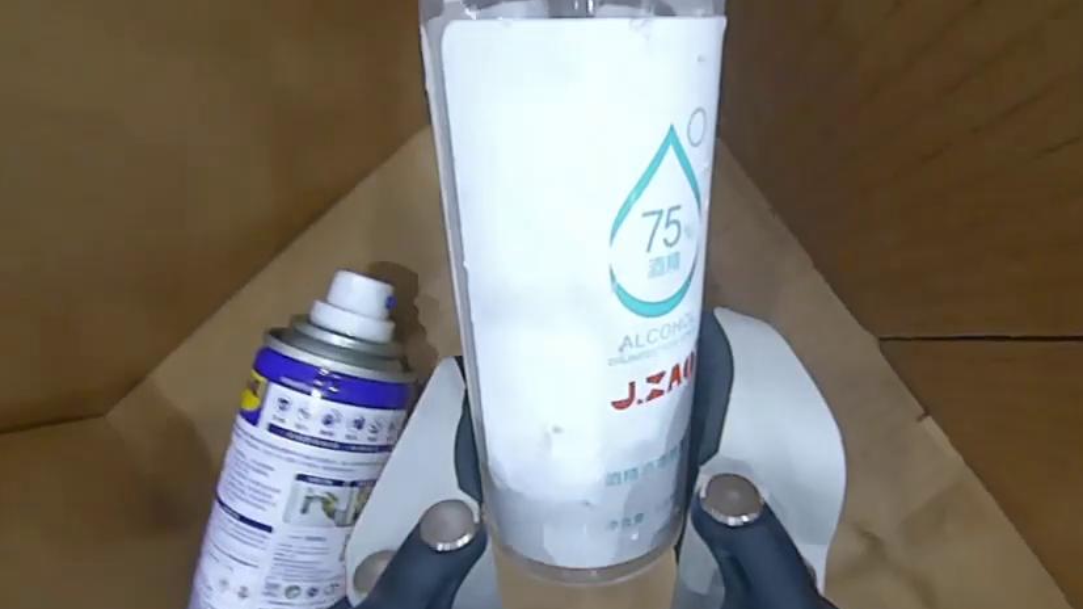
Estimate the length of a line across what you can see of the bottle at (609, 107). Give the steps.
True size: about 3.6 cm
Edge pixels: (429, 107), (719, 107)
Size in pixels = 719 - 429 = 290 px
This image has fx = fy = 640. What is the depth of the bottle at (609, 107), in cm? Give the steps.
Depth = focal length * true size / size in pixels = 640 * 3.6 / 290 = 7.9 cm
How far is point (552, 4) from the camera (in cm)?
6.8
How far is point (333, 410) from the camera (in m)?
0.17
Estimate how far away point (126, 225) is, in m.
0.15
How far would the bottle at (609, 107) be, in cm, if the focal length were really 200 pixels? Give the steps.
Depth = focal length * true size / size in pixels = 200 * 3.6 / 290 = 2.5 cm
